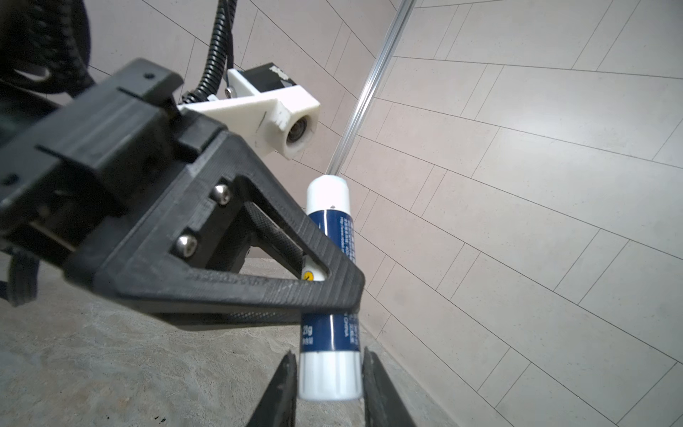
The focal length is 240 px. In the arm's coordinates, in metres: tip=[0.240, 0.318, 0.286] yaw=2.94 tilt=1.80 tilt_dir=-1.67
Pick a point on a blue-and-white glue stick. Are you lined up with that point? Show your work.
Blue-and-white glue stick: pixel (331, 380)
Going straight down, the gripper lands at: (326, 367)
Gap right in the picture ≈ 0.000 m
Gap up in the picture ≈ -0.009 m
Picture right, in the arm's axes = (cos(yaw), sin(yaw)) = (cos(2.94), sin(2.94)) = (-0.980, 0.200)
Picture up, in the arm's axes = (-sin(yaw), cos(yaw)) = (-0.200, -0.980)
Move = gap right × picture right + gap up × picture up = 0.000 × (-0.980, 0.200) + (-0.009) × (-0.200, -0.980) = (0.002, 0.009) m
Target = tip + move = (0.240, 0.318) + (0.002, 0.009) = (0.242, 0.327) m
Length of the move = √(0.002² + 0.009²) = 0.009 m
Lined up (within 0.02 m)? 0.009 < 0.02, so yes
